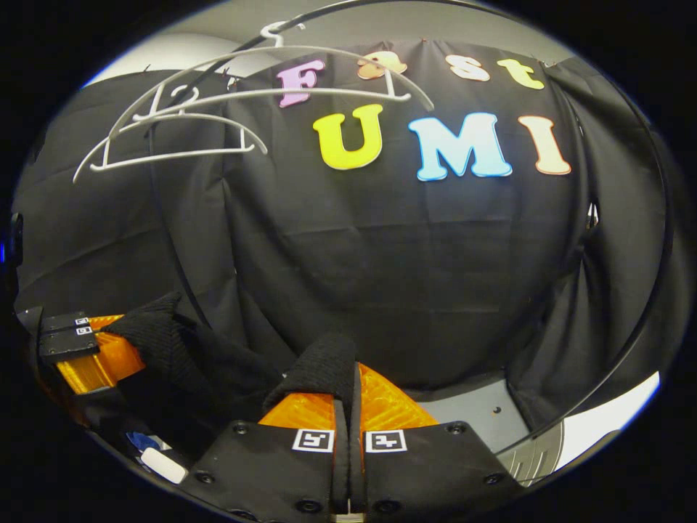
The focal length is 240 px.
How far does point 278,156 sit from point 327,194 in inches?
12.47

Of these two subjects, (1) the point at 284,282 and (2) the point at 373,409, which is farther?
(1) the point at 284,282

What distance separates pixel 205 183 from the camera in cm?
86.9

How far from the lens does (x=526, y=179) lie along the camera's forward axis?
0.60 m

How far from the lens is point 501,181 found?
25.41 inches

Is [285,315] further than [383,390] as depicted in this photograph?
Yes

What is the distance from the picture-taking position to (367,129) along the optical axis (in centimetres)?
77.5

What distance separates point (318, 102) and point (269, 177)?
0.46 meters

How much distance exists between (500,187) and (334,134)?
678 millimetres

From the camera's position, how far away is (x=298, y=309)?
3.150 feet

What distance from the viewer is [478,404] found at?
801 mm

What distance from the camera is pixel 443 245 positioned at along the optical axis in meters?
0.77

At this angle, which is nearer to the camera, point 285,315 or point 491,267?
point 491,267

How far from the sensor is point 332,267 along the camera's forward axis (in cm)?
89.2

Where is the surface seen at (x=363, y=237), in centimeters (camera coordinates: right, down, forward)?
(5.5, -10.1, 84.8)

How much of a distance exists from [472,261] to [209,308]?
111.4 centimetres

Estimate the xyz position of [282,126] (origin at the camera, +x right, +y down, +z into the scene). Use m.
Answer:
(-0.299, -0.700, 0.861)
